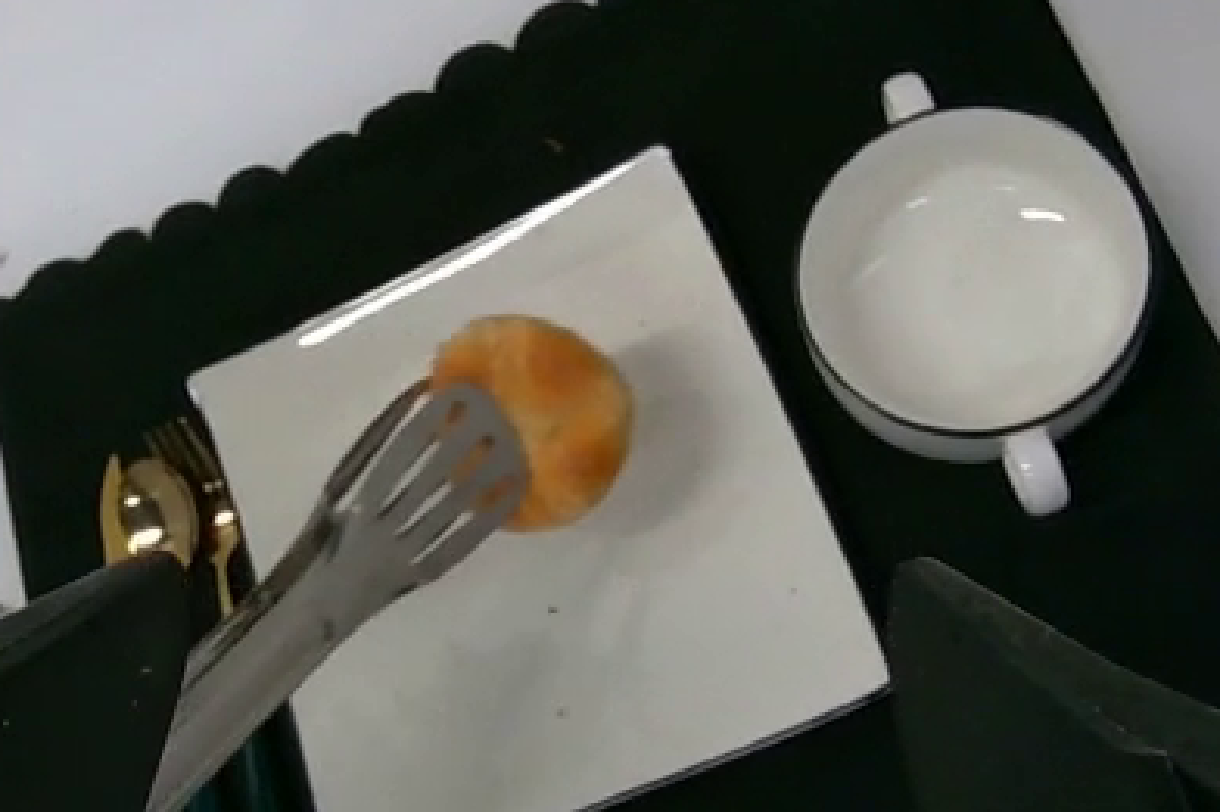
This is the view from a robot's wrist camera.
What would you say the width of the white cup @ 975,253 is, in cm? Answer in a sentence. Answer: That'd be about 11 centimetres.
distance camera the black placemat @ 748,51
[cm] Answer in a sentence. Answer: The depth is 47 centimetres.
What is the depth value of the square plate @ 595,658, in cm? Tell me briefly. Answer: 43 centimetres.
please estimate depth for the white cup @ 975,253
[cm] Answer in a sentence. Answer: The camera is 41 centimetres from the white cup @ 975,253.
